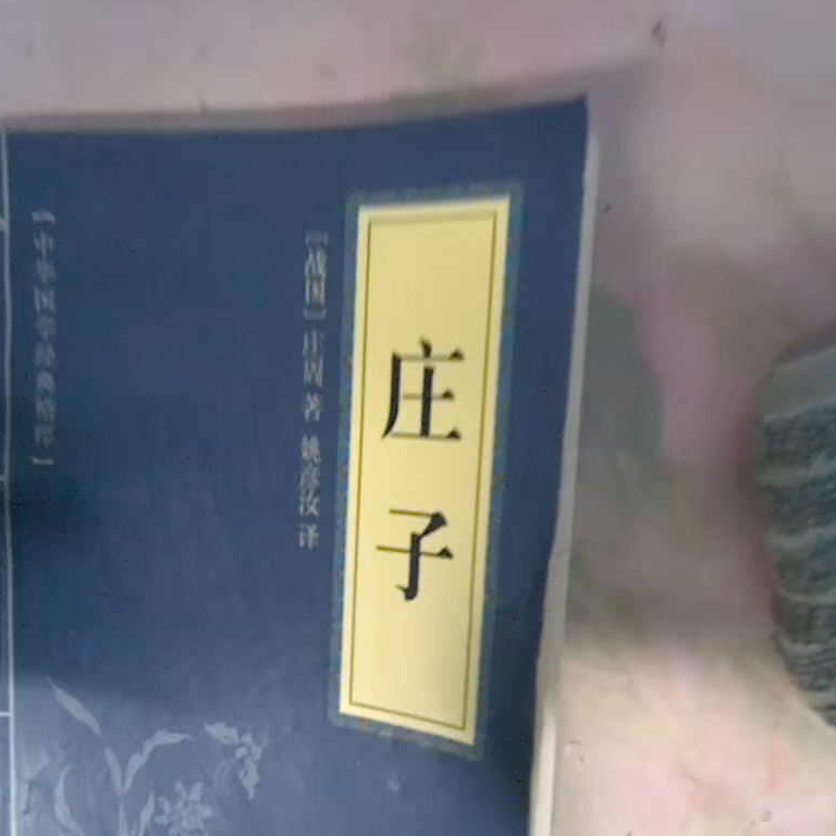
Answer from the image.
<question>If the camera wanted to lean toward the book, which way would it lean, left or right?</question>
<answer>left</answer>
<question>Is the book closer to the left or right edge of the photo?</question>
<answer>left</answer>
